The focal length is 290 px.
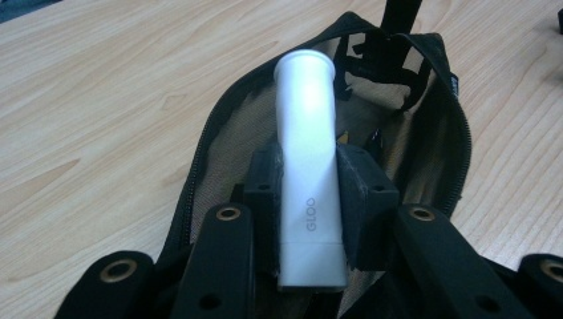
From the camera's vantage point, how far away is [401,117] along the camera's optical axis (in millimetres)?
202

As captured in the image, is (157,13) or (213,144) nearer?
(213,144)

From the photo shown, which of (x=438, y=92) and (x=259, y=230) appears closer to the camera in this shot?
(x=259, y=230)

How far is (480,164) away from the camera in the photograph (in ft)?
0.604

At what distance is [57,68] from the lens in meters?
0.237

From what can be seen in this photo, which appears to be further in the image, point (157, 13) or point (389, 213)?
point (157, 13)

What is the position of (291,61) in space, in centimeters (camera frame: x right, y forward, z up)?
(0.4, 12.5, 4.3)

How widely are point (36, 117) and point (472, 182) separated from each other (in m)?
0.305

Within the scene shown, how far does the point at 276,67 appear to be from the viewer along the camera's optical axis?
0.419 ft

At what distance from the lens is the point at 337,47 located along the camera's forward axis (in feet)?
0.584

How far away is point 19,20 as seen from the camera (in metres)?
0.270

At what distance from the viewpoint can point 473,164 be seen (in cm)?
18.4

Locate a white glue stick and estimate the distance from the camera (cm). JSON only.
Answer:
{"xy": [306, 145], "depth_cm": 10.3}

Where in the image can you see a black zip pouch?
(428, 125)

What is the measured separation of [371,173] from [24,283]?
18.8 cm

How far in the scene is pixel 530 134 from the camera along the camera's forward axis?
0.195 m

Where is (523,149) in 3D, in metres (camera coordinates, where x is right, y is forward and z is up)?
(0.160, 0.189, 0.007)

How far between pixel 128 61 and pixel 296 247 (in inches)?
8.97
